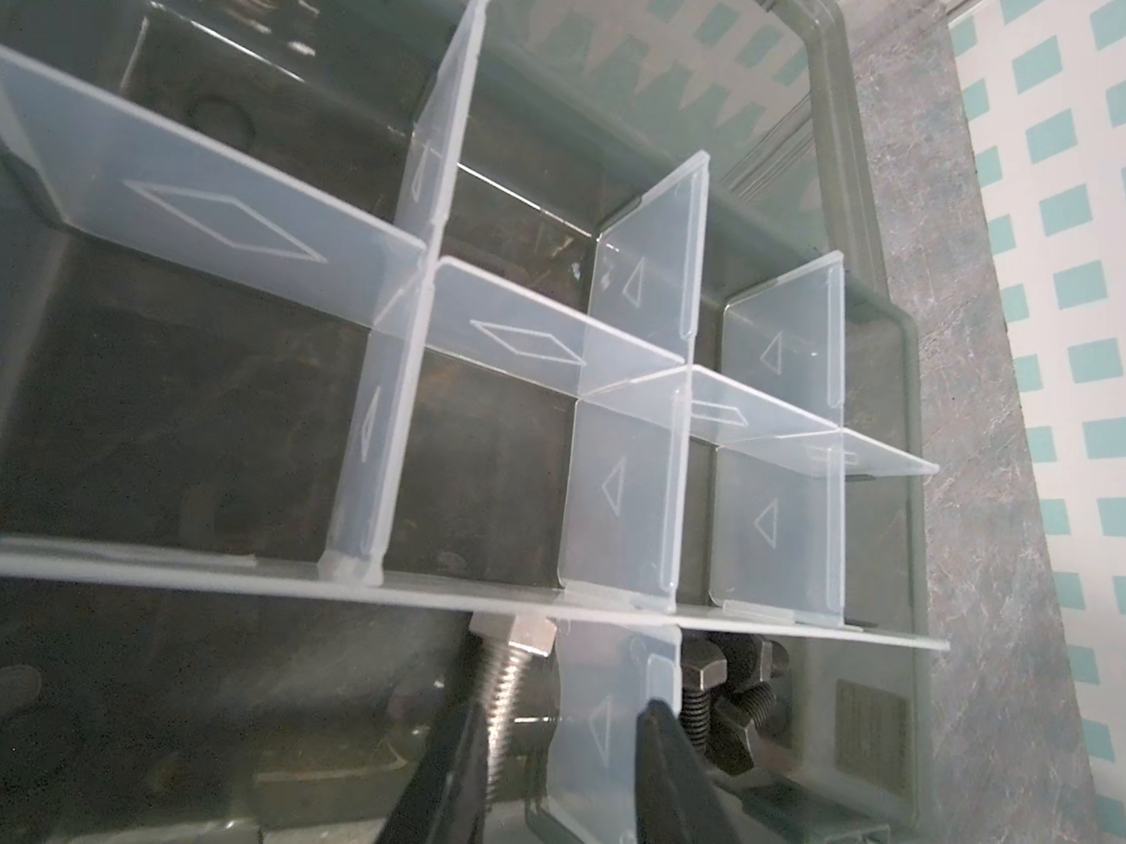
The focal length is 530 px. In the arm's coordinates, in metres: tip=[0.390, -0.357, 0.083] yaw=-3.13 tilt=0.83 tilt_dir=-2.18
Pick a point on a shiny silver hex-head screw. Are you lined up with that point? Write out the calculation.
Shiny silver hex-head screw: at (512, 672)
Where the gripper would land if lowered straight down: (425, 665)
Gap right in the picture ≈ 0.017 m
Gap up in the picture ≈ -0.001 m
Picture right, in the arm's axes = (cos(yaw), sin(yaw)) = (cos(-3.13), sin(-3.13)) = (-1.000, -0.012)
Picture up, in the arm's axes = (-sin(yaw), cos(yaw)) = (0.012, -1.000)
Move = gap right × picture right + gap up × picture up = 0.017 × (-1.000, -0.012) + (-0.001) × (0.012, -1.000) = (-0.017, 0.001) m
New position = tip + move = (0.390, -0.357) + (-0.017, 0.001) = (0.373, -0.356) m
Length of the move = √((-0.017)² + 0.001²) = 0.017 m
Lined up (within 0.02 m)? 0.017 < 0.02, so yes
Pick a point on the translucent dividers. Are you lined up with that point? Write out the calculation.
Translucent dividers: at (253, 217)
Where the gripper would land if lowered straight down: (425, 665)
Gap right in the picture ≈ -0.053 m
Gap up in the picture ≈ 0.091 m
Picture right, in the arm's axes = (cos(yaw), sin(yaw)) = (cos(-3.13), sin(-3.13)) = (-1.000, -0.012)
Picture up, in the arm's axes = (-sin(yaw), cos(yaw)) = (0.012, -1.000)
Move = gap right × picture right + gap up × picture up = -0.053 × (-1.000, -0.012) + 0.091 × (0.012, -1.000) = (0.054, -0.090) m
New position = tip + move = (0.390, -0.357) + (0.054, -0.090) = (0.444, -0.447) m
Length of the move = √(0.054² + (-0.090)²) = 0.105 m
Lined up (within 0.02 m)? 0.105 ≥ 0.02, so no
